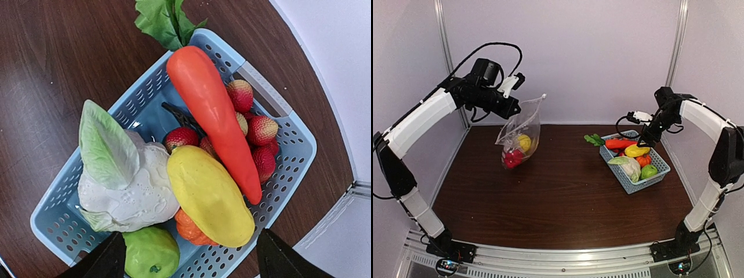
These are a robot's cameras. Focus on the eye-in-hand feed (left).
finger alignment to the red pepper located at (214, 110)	21 mm right, then 40 mm up
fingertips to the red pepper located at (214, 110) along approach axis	106 mm
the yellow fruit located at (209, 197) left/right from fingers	15 mm right
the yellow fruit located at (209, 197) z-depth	157 mm
